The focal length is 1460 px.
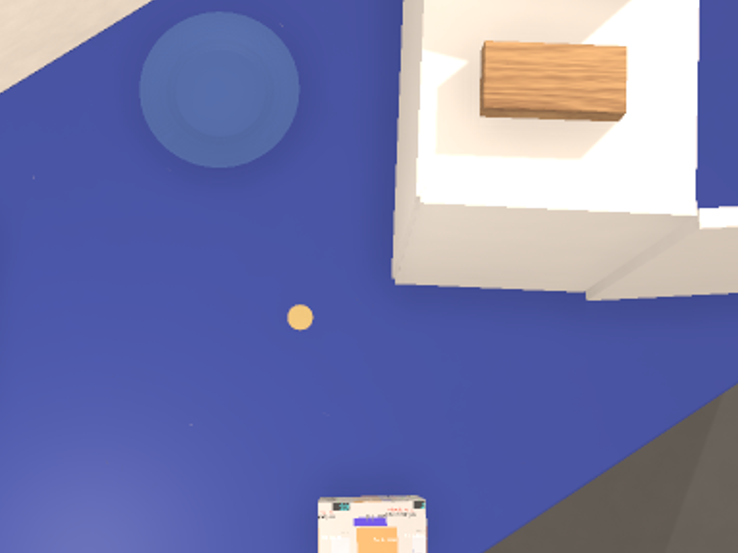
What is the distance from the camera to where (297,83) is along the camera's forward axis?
1449 millimetres

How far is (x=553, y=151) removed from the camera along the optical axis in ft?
3.26

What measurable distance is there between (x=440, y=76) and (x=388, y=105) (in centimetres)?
47.1

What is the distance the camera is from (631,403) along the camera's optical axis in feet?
4.71

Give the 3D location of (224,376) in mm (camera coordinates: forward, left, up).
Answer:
(1430, 141, -98)

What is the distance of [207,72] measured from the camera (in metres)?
1.46

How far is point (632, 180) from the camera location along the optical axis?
0.99m

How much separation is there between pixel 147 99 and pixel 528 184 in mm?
572

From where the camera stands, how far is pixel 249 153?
1442 mm

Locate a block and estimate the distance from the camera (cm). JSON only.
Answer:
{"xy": [552, 81], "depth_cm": 97.1}

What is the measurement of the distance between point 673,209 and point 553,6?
0.531 feet

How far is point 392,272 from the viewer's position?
1442 mm

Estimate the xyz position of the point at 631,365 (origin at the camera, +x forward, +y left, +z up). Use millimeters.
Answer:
(1439, -259, -88)

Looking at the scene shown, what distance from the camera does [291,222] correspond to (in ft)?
4.76

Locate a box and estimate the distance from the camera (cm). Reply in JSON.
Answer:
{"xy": [372, 534], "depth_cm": 125.6}

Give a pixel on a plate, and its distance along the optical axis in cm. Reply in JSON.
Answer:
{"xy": [218, 89], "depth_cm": 146.1}
